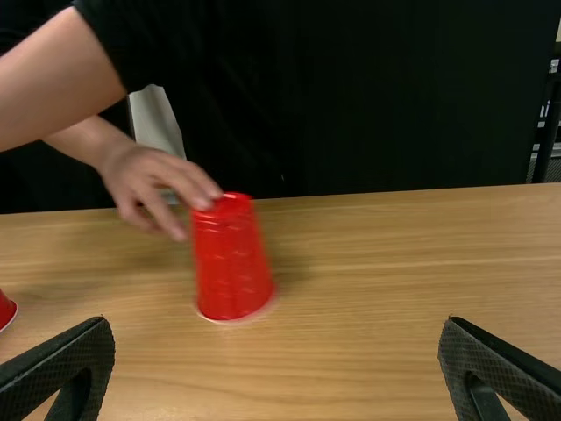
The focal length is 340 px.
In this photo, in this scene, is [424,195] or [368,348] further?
[424,195]

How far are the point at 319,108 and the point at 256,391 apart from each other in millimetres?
525

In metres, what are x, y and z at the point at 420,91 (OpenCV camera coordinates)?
(0.298, -0.247, 0.693)

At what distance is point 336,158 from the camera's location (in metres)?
0.706

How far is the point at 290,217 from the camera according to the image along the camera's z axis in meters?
0.562

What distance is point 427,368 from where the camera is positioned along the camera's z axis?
281mm

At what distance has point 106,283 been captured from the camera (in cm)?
43.7

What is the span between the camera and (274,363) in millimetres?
300

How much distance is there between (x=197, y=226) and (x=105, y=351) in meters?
0.246

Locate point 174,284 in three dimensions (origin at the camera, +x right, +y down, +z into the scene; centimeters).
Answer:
(-12.4, 9.0, 42.1)

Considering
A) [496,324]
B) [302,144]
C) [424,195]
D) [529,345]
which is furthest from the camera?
[302,144]

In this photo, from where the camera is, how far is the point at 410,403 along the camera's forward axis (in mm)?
254

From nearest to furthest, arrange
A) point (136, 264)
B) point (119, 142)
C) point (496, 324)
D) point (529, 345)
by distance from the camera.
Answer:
1. point (529, 345)
2. point (496, 324)
3. point (119, 142)
4. point (136, 264)

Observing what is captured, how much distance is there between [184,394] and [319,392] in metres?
0.111

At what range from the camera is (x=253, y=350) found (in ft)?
1.037

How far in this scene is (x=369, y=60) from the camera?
2.124 ft

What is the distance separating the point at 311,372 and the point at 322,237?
0.232m

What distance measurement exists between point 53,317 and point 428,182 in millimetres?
741

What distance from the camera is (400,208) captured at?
556 mm

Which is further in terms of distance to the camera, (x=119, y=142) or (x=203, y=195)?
(x=119, y=142)

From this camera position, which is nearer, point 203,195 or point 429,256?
point 203,195

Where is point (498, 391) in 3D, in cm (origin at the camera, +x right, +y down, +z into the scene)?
(4.7, 3.8, 7.0)

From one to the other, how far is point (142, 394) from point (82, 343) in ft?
0.801
